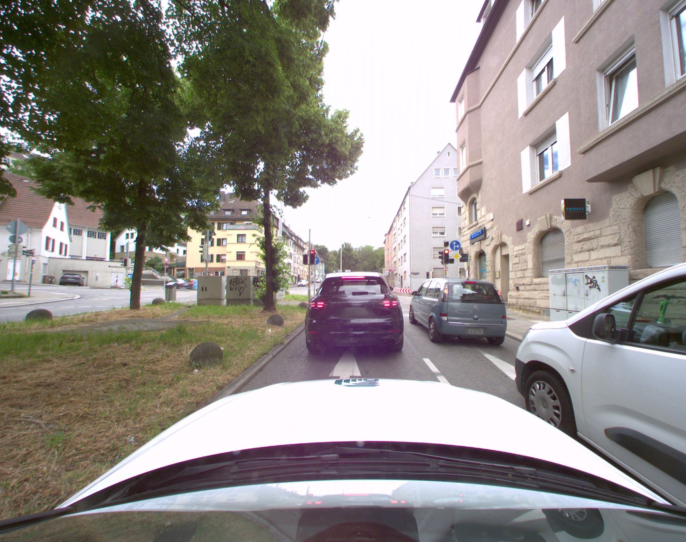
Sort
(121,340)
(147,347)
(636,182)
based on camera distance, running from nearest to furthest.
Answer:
(147,347), (121,340), (636,182)

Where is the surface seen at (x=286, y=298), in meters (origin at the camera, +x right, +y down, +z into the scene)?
(-3.76, 1.83, 18.46)

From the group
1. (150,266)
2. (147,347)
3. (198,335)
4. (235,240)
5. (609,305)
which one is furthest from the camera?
(150,266)

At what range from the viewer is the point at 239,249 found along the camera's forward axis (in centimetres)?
4797

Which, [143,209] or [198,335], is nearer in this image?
[198,335]

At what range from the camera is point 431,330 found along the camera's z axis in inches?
259

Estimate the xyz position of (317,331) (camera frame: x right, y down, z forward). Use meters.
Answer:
(-0.45, 1.09, 4.98)

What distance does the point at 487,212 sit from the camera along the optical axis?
14228 mm

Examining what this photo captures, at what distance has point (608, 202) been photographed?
282 inches

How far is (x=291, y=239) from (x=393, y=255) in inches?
1115

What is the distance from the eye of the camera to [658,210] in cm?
613

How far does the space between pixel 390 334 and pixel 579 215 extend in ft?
23.7

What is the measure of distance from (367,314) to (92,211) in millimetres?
10829

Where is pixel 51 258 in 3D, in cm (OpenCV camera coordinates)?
(-3515, -146, 3449)

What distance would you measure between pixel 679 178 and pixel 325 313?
787 cm

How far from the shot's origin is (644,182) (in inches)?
241

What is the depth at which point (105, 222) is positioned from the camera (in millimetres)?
9094

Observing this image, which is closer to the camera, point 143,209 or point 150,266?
point 143,209

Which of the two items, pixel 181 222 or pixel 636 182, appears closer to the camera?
pixel 636 182

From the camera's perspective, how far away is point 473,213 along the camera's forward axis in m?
16.6

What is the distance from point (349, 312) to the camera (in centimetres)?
500

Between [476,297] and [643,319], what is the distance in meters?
4.05

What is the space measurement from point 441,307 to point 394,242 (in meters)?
47.2
